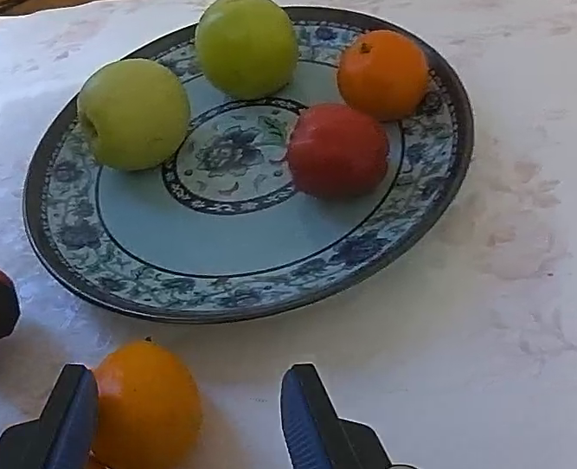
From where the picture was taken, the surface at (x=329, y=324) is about sixteen centimetres away.
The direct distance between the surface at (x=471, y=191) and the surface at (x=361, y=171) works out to five centimetres.
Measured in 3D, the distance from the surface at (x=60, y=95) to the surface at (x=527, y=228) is twenty-five centimetres.
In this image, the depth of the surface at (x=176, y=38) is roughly twenty-five centimetres.
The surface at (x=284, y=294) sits fifteen centimetres from the camera.
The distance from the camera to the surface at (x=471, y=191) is eighteen centimetres.
